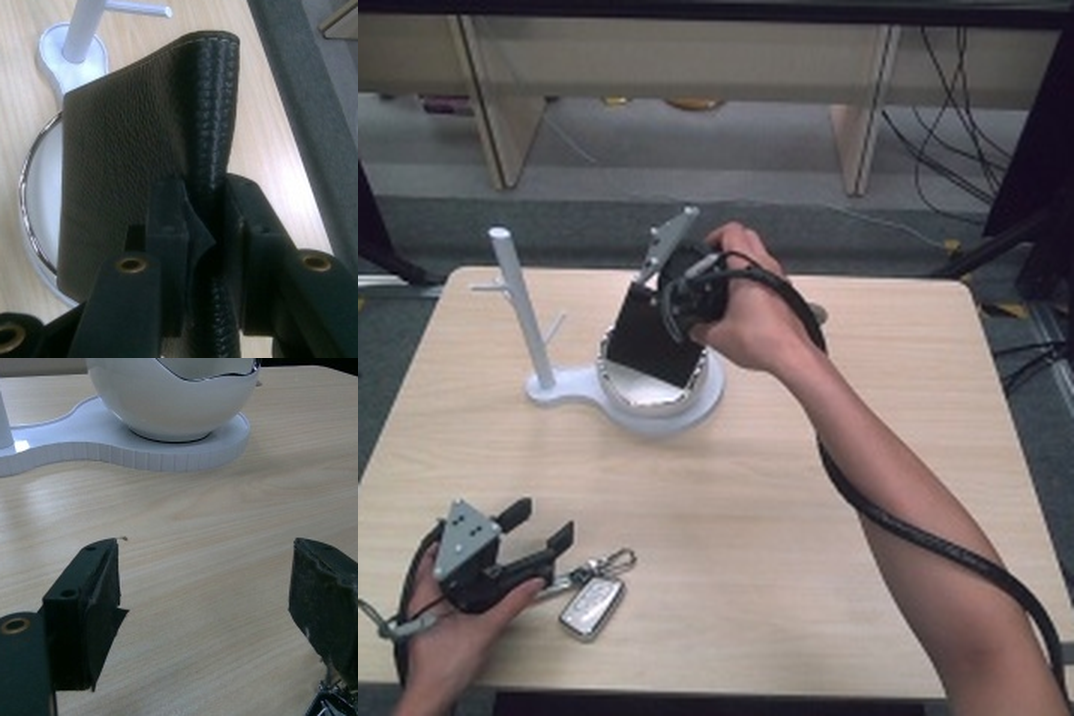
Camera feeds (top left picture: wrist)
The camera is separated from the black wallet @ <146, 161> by twelve centimetres.
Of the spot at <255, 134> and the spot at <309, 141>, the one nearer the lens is the spot at <255, 134>.
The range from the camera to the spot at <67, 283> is seventeen centimetres.
